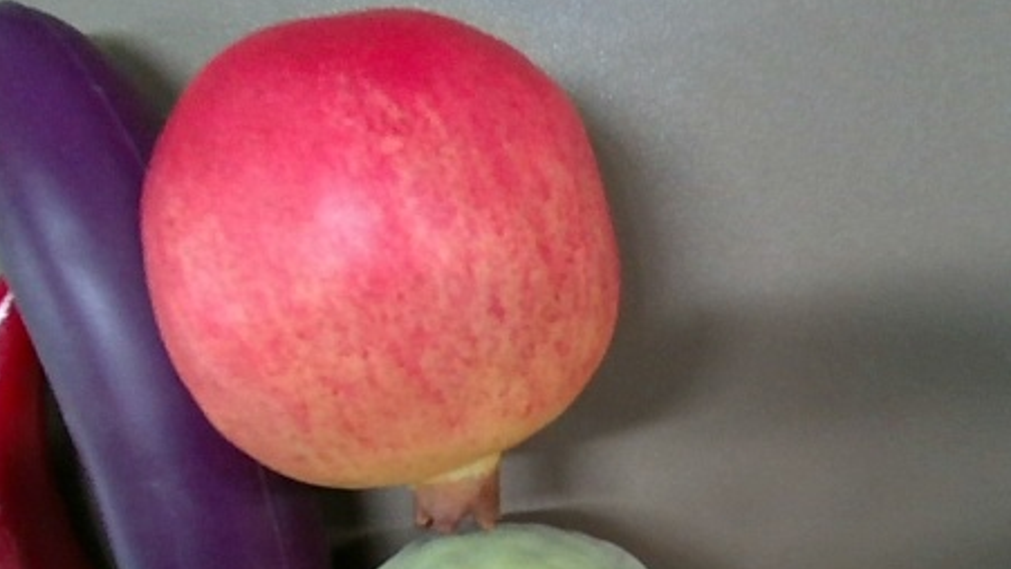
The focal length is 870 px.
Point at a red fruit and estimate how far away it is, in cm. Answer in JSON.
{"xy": [379, 245], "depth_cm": 11.2}
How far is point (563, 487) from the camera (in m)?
0.19
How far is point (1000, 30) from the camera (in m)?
0.17
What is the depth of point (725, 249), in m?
0.18
